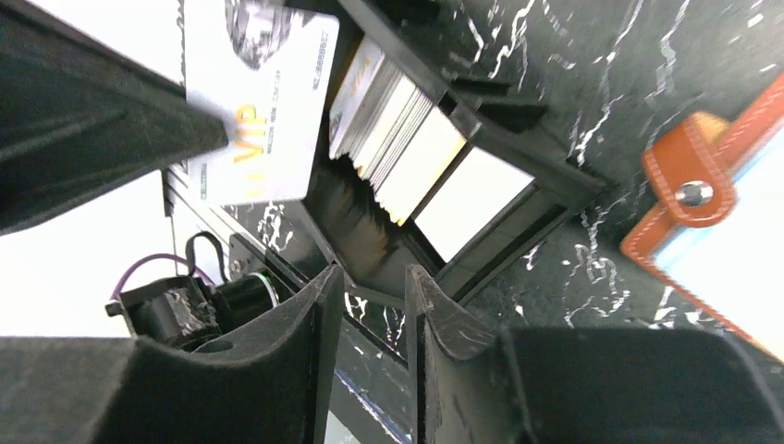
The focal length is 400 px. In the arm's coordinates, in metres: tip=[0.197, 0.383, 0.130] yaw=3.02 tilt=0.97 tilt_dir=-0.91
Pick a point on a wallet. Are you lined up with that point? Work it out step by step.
Wallet: at (706, 240)
Where the gripper would land, going straight down: (475, 238)
Offset right in the picture ≈ 0.086 m
Offset up in the picture ≈ 0.011 m
Picture right, in the arm's axes = (cos(yaw), sin(yaw)) = (cos(3.02), sin(3.02)) = (-0.993, 0.121)
Picture up, in the arm's axes = (-sin(yaw), cos(yaw)) = (-0.121, -0.993)
Move = offset right × picture right + offset up × picture up = 0.086 × (-0.993, 0.121) + 0.011 × (-0.121, -0.993) = (-0.087, -0.001) m
Goal = tip + move = (0.197, 0.383) + (-0.087, -0.001) = (0.110, 0.382) m
Distance to move = √((-0.087)² + (-0.001)²) = 0.087 m
Lined up (within 0.02 m)? 0.087 ≥ 0.02, so no
